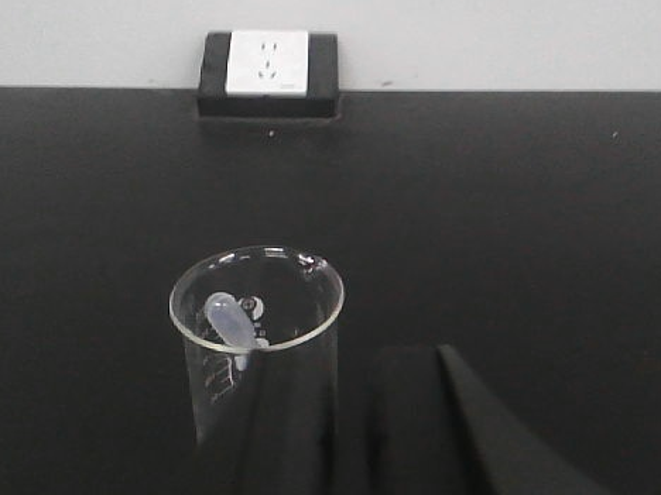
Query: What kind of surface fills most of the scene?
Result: A black tabletop
Query: Between the point at (16, 243) and the point at (208, 282), how far is it? Measure in cm. Round it.
Result: Around 27 centimetres
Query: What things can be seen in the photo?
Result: There is a clear beaker with a whitish plastic dropper in it, a power outlet on a black mount, and dark blurry gripper fingers.
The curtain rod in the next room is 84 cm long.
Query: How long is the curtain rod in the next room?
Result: The curtain rod is 84 cm long.
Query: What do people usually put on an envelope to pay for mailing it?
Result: A postage stamp
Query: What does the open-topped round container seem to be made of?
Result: It seems to be made of clear glass.
Query: How far does the point at (503, 298) sit from the small white dropper bulb near (232, 318)? Measure in cm. Round it.
Result: Around 25 centimetres
